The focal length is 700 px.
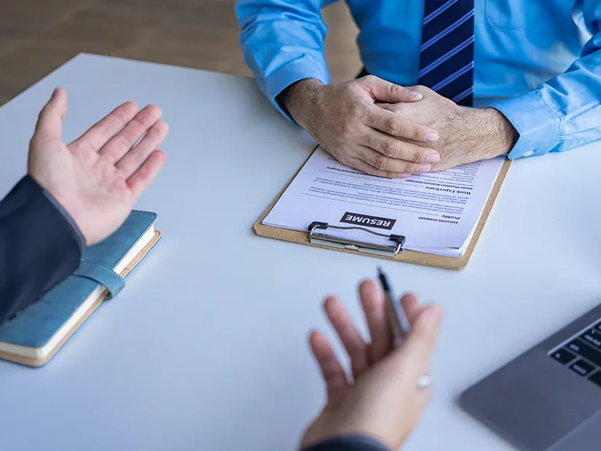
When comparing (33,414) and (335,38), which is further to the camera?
(335,38)

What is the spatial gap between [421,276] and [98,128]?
20.0 inches

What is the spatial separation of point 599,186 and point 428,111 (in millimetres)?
302

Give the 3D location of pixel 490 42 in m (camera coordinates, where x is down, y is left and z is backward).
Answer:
(-0.38, -0.39, -1.44)

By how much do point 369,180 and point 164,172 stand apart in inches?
13.9

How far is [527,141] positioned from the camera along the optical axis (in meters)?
1.16

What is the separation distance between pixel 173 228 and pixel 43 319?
26 centimetres

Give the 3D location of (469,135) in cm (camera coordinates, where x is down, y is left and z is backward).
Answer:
(-15, -28, -116)

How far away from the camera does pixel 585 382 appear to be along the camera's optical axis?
2.52 ft

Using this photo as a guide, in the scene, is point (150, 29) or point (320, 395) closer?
point (320, 395)

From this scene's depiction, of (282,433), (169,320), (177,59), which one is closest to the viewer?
(282,433)

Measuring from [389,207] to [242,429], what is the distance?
0.45 meters

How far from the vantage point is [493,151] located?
3.84 feet

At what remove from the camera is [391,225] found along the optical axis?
104 cm

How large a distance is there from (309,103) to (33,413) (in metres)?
0.71

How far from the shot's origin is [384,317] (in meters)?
0.70

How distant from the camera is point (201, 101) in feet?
4.61

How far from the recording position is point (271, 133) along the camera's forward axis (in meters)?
1.31

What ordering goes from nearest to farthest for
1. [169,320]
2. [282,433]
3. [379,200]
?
[282,433] → [169,320] → [379,200]

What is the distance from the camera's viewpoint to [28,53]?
3618 mm

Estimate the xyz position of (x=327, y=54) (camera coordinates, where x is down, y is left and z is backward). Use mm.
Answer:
(-817, -131, -3343)

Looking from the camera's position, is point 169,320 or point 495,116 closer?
point 169,320

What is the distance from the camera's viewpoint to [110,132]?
102 cm
